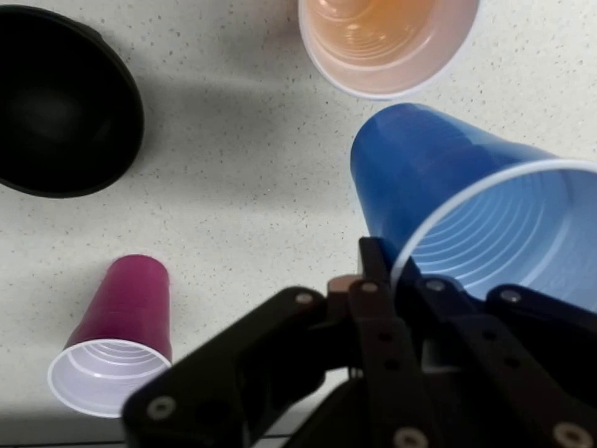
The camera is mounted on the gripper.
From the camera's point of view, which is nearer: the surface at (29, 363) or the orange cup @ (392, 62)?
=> The orange cup @ (392, 62)
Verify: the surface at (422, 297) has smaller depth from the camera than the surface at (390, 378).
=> No
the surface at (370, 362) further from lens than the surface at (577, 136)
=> No
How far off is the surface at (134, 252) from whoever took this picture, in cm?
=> About 42.4 cm
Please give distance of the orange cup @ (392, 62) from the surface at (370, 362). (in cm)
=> About 21.9 cm
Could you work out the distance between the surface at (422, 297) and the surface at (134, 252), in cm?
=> About 35.5 cm
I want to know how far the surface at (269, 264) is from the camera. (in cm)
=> About 45.2 cm
